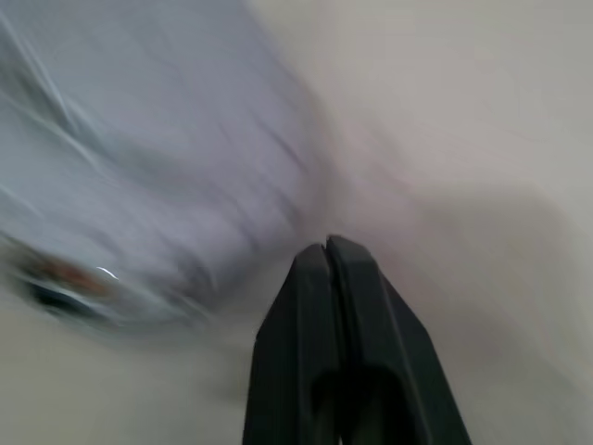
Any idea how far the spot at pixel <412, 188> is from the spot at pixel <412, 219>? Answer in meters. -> 0.011 m.
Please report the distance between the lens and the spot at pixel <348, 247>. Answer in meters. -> 0.080 m.
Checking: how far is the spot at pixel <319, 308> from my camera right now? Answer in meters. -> 0.064 m.
